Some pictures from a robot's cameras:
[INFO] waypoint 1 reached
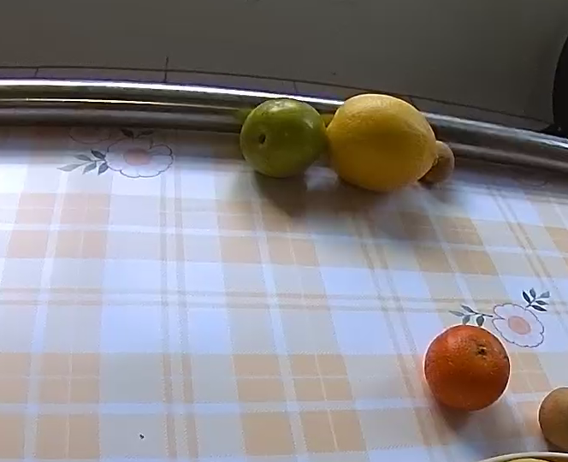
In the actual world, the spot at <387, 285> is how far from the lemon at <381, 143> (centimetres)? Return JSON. {"answer_cm": 8.2}
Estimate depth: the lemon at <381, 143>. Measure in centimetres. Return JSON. {"answer_cm": 35.1}
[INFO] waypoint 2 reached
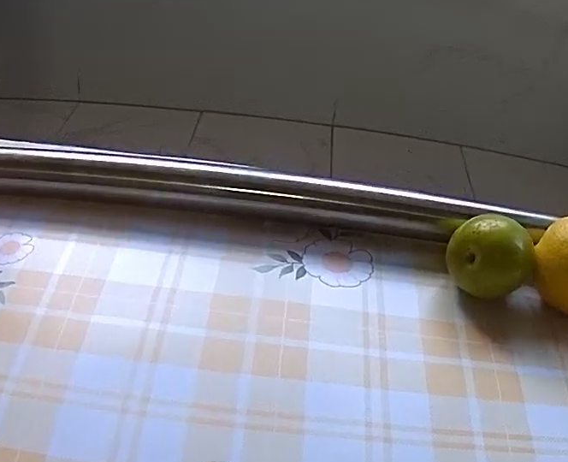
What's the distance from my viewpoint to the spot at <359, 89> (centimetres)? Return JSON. {"answer_cm": 140.0}
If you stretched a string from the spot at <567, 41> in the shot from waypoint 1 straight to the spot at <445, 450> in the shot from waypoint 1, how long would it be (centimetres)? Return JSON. {"answer_cm": 138.4}
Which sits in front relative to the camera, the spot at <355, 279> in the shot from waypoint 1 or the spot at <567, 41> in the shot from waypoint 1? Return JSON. {"answer": "spot at <355, 279> in the shot from waypoint 1"}
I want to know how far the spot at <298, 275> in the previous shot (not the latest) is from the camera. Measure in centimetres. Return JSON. {"answer_cm": 31.5}
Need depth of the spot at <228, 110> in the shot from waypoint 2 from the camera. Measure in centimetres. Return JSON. {"answer_cm": 145.4}
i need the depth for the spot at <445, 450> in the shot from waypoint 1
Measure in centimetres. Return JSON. {"answer_cm": 25.2}
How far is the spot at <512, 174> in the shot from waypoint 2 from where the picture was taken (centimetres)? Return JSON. {"answer_cm": 139.6}
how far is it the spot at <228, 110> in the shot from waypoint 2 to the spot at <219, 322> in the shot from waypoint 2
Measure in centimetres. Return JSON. {"answer_cm": 119.4}
